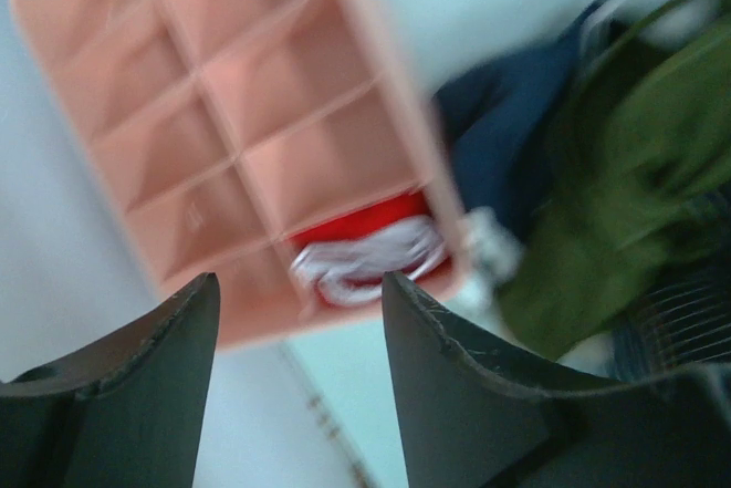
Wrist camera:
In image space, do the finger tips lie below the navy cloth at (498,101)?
Yes.
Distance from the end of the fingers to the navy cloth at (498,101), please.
Approx. 17.8 cm.
